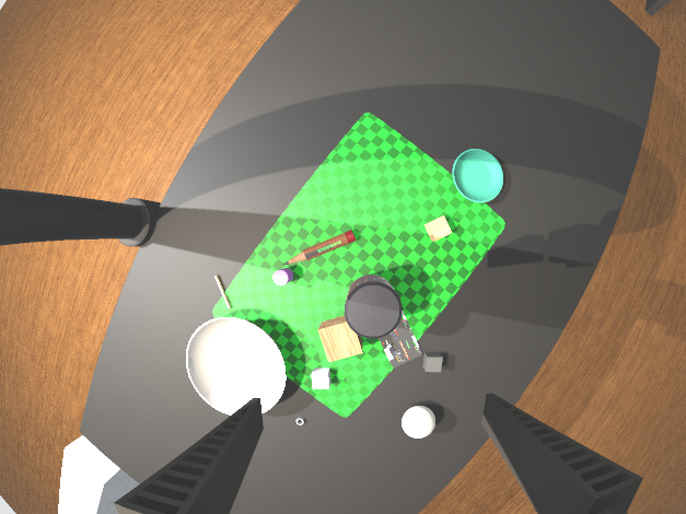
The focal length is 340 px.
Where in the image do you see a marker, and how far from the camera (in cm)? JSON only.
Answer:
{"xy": [324, 247], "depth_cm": 50.7}

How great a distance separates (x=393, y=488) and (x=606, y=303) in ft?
4.65

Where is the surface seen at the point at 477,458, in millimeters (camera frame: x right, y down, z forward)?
(655, 981, 1338)

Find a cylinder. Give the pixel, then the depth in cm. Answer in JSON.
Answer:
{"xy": [282, 276], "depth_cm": 49.0}

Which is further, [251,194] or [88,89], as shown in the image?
[88,89]

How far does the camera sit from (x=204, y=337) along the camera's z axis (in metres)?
0.51

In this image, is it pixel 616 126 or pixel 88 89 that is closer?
pixel 616 126

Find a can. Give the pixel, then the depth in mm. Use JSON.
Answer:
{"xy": [372, 307], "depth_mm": 415}

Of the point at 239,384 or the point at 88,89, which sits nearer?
the point at 239,384

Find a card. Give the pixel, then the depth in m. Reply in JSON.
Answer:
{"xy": [400, 343], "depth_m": 0.524}

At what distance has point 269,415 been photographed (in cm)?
54.4

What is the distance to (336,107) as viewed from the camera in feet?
1.70

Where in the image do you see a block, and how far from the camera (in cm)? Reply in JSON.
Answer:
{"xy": [339, 339], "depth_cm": 47.7}

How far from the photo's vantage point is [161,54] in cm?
134.5

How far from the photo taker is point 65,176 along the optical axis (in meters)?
1.40

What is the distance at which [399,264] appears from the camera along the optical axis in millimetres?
520

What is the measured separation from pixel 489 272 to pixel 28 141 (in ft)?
8.48

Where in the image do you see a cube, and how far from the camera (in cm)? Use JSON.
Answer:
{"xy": [438, 229], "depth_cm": 48.7}

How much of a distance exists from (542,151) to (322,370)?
0.54 meters

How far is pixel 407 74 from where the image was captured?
0.51m

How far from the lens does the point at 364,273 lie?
1.719ft

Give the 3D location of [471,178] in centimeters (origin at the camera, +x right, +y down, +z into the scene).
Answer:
(20.6, -12.6, 50.5)

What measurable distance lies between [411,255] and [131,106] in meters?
1.65
